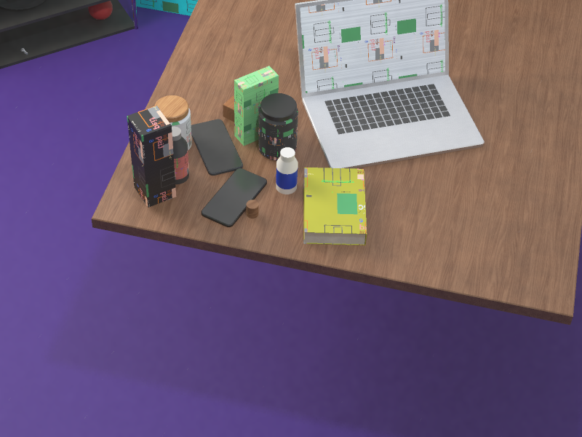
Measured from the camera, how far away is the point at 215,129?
8.373ft

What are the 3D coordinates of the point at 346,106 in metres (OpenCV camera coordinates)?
(0.126, -0.252, 2.607)

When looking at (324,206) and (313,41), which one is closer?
(324,206)

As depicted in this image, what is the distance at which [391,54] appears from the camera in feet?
8.645

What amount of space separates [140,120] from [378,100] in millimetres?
609

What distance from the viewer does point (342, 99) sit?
2.623 m

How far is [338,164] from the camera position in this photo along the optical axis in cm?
248.4

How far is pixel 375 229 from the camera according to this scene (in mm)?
2375

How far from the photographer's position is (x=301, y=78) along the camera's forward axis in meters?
2.605

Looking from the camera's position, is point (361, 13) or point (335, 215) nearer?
point (335, 215)

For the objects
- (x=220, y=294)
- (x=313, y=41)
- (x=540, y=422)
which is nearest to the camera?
(x=313, y=41)

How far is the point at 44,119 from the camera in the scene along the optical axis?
357.0 centimetres

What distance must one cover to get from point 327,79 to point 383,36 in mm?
160

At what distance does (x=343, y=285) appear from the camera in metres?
3.158

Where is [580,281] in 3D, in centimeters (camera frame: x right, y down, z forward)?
(79.9, 17.4, 319.1)

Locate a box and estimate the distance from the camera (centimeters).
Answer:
(251, 102), 244.9 centimeters

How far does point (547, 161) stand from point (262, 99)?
2.095ft

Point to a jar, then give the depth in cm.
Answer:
(277,124), 241.8 cm

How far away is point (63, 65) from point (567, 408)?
6.301 feet
